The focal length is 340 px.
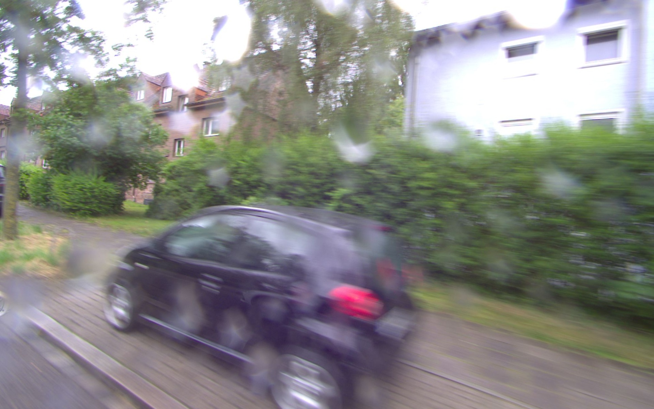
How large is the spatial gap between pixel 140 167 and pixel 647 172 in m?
16.8

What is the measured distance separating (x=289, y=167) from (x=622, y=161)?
6482mm

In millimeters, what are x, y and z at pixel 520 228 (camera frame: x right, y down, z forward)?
(3856, 295, 6757)

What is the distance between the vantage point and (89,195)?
459 inches

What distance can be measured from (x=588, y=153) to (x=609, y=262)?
170 cm

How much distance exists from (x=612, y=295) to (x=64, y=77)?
36.9 ft

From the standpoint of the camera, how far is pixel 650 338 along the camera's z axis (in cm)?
492

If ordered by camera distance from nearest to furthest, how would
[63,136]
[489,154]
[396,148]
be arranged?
[489,154] → [396,148] → [63,136]

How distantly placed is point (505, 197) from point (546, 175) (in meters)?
1.29

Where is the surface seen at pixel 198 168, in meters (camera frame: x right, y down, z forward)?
(-3.84, -1.29, 9.91)

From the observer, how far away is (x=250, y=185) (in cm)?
951

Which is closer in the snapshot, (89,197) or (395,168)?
(395,168)

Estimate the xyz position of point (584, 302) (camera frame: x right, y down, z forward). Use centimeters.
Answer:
(437, 147, 576)

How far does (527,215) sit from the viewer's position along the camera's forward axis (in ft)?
19.4

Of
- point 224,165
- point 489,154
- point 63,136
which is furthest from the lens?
point 63,136

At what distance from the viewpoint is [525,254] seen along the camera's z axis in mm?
6341

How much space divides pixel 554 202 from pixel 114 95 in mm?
9835

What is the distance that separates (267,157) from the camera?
963cm

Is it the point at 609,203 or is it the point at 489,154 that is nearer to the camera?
the point at 609,203

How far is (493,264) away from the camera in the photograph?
626 centimetres

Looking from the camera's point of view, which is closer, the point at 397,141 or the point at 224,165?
the point at 397,141

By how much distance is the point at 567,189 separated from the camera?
5095 millimetres

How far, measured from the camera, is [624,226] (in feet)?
16.9
